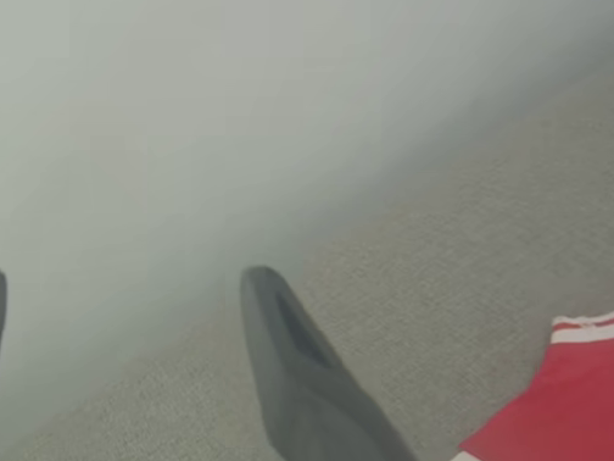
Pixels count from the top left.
* **the spot at pixel (301, 145) distance from lens:** 521 millimetres.
* **the spot at pixel (250, 127)–the spot at pixel (301, 145) distance:** 55 millimetres.
* **further back: the spot at pixel (250, 127) or the spot at pixel (357, 167):** The spot at pixel (357, 167).
